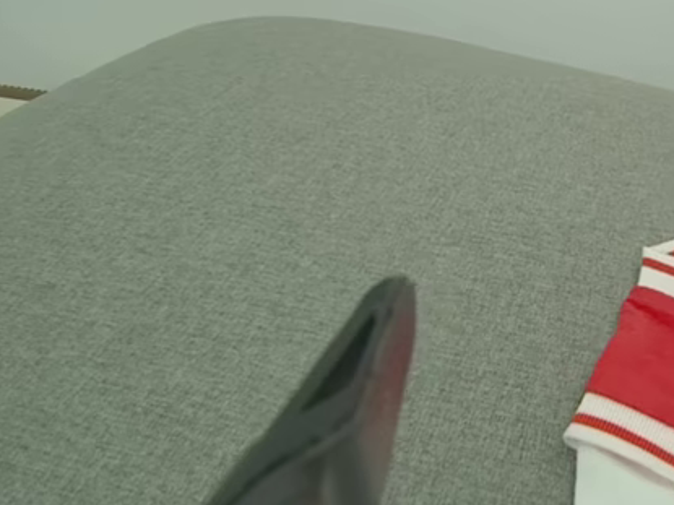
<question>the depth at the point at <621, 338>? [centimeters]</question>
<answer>~22.7 cm</answer>
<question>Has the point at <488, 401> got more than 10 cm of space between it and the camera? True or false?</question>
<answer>True</answer>
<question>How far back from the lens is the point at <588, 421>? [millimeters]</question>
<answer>~201 mm</answer>
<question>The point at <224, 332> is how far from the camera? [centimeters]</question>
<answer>~25.2 cm</answer>
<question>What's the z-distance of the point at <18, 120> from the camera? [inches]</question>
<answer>~15.3 in</answer>
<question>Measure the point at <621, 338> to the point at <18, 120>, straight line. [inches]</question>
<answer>~11.2 in</answer>
